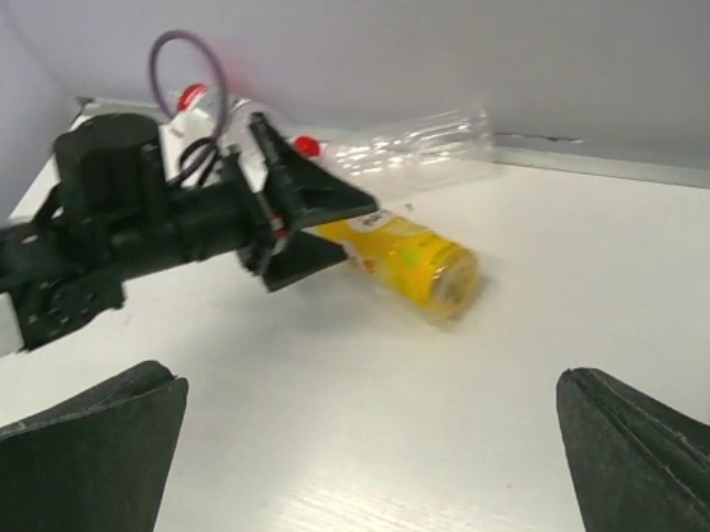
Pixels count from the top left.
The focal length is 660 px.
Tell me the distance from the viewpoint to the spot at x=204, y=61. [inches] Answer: 31.0 inches
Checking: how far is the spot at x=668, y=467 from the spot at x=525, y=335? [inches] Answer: 19.7 inches
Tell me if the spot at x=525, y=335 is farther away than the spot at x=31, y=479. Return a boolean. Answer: true
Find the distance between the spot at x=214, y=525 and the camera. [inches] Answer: 22.3 inches
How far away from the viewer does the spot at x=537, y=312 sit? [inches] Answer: 23.0 inches
